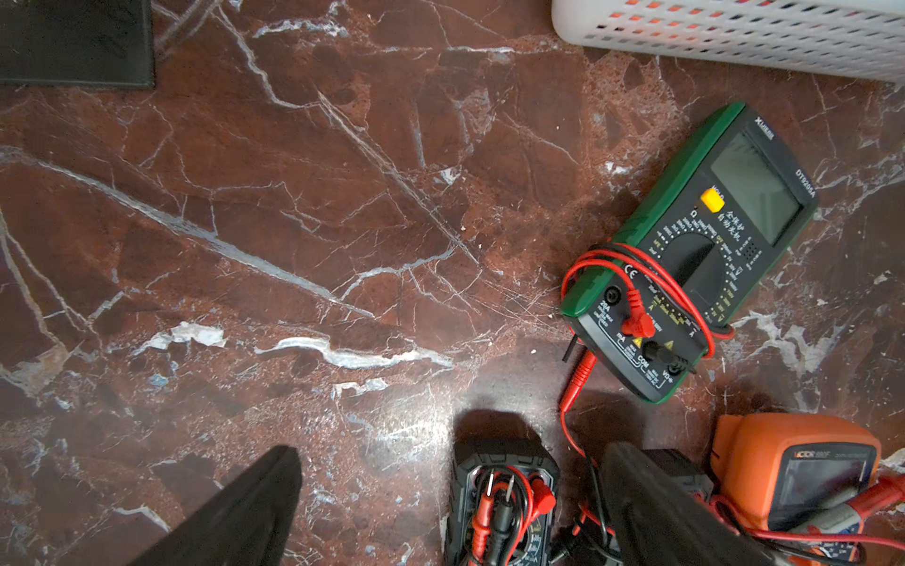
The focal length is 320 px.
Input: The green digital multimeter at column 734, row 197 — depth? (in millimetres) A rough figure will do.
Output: 190 mm.
